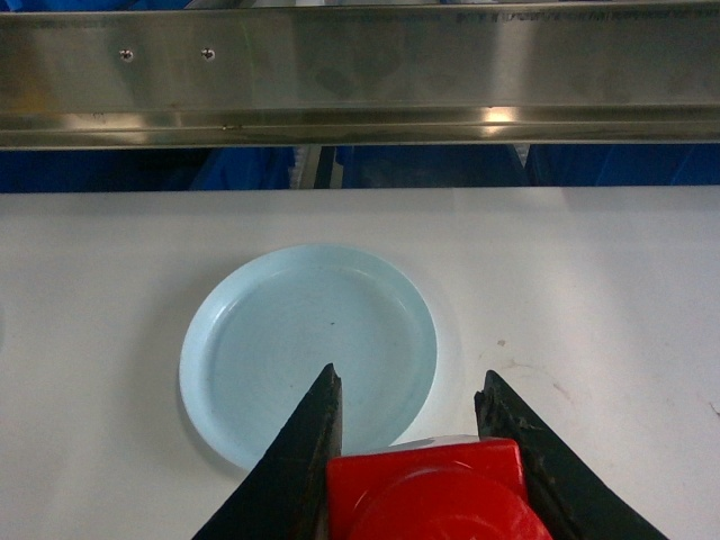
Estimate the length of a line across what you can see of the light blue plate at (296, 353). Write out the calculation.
Physical size ≈ 18.3 cm
Opposite edges: (180, 371), (434, 333)
Apparent size = √((434 - 180)² + (371 - 333)²) = 257 px
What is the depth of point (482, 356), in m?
0.34
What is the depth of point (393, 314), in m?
0.36
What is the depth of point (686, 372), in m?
0.33
